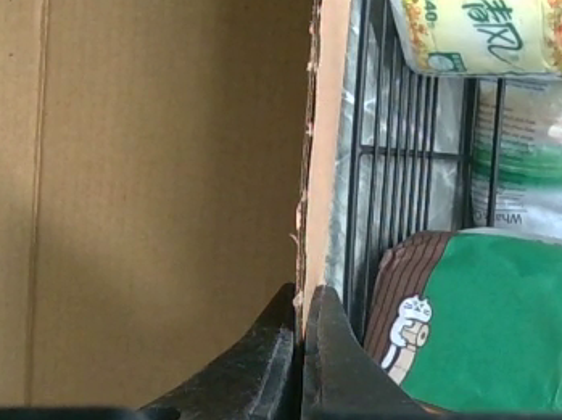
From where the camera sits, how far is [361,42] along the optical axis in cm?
33.3

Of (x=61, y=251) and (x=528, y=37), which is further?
(x=528, y=37)

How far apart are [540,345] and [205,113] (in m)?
0.210

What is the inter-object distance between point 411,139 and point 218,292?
26.4 cm

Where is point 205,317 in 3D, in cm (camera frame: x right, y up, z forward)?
(-1.9, -2.8, 16.3)

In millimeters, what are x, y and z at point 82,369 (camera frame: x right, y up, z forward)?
(-53, -43, 173)

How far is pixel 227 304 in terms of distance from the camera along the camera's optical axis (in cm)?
16.1

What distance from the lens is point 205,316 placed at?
0.534ft

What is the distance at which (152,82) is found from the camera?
163mm

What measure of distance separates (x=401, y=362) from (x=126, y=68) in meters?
0.218

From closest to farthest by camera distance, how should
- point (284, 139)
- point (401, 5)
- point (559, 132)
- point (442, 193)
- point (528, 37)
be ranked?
point (284, 139)
point (528, 37)
point (401, 5)
point (559, 132)
point (442, 193)

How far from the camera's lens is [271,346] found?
105 millimetres

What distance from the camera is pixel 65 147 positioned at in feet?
0.550

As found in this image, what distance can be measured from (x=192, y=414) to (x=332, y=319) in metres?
0.047

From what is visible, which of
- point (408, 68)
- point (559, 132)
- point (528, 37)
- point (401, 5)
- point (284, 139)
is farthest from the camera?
point (559, 132)

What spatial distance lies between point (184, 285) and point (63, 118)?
0.053 meters

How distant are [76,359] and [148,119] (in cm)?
6.7

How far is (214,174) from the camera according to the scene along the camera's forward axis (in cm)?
16.1

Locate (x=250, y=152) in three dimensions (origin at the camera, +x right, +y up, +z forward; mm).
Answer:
(-7, 14, 159)

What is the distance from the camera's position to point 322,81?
0.374 feet

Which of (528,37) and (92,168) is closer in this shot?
(92,168)

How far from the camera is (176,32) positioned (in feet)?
0.528

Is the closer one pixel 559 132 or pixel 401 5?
pixel 401 5
